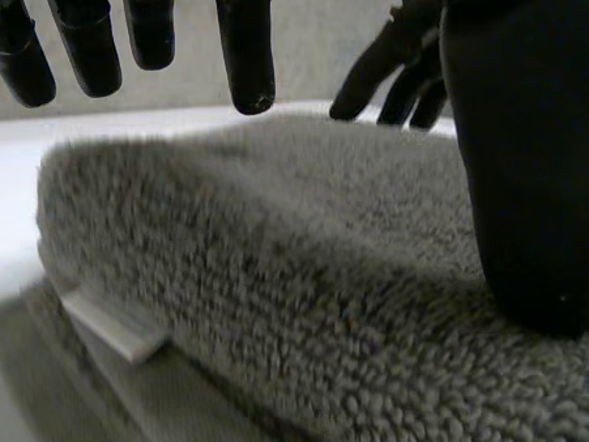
Q1. Is the spot at pixel column 11, row 169 less than 24 cm from the camera? Answer yes or no.
A1. No

Q2. Is the camera more than 40 cm away from the spot at pixel column 45, row 115? Answer yes or no.
A2. Yes

Q3. How much more distant than the spot at pixel column 58, row 98 is the spot at pixel column 311, row 94?
A3. 28.7 cm.

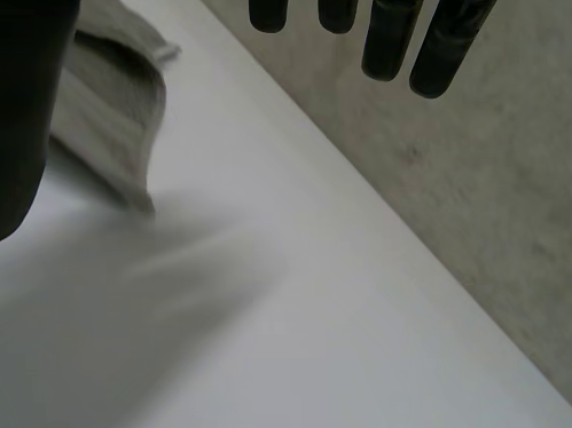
Q4. Is the spot at pixel column 381, row 220 less than 40 cm from the camera? Answer yes or no.
A4. No

Q5. Is the camera more than 90 cm away from the spot at pixel column 524, row 5? Answer yes or no.
A5. No

Q6. How much more distant than the spot at pixel column 373, row 332 is the spot at pixel column 467, row 199?
A6. 19.0 cm.

